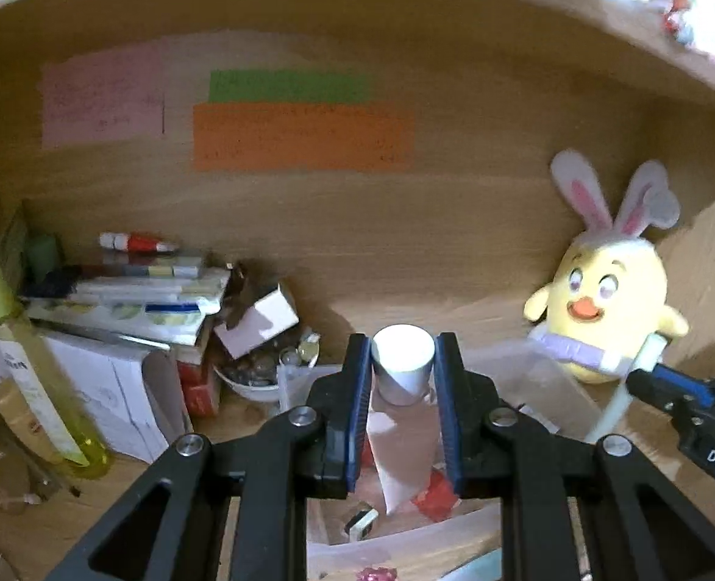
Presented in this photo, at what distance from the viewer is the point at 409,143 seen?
33.8cm

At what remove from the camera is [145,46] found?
24.1 centimetres

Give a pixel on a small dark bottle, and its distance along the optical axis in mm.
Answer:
(362, 520), 232 mm

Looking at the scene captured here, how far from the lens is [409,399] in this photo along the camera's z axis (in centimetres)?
12.5

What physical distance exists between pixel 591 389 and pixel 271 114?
46.8 cm

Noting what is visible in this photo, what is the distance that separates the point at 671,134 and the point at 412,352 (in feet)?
1.510

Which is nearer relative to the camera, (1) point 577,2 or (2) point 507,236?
(1) point 577,2

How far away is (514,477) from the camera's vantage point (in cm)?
6.2

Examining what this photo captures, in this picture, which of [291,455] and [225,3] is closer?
[291,455]

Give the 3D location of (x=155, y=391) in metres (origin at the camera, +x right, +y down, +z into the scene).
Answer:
(-0.154, 0.079, 0.248)

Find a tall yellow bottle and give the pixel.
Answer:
(33, 375)

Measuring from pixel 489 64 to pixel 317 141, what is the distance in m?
0.187

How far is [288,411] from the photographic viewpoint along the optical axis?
0.086m

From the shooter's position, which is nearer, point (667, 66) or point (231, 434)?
point (667, 66)

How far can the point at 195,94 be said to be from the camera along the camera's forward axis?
0.278m

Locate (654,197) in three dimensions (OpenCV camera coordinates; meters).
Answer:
(0.351, -0.103, 0.330)

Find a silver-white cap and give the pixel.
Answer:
[402, 372]

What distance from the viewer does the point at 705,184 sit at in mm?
273

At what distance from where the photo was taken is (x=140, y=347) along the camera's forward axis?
23.3 cm

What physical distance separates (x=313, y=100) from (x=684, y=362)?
516mm
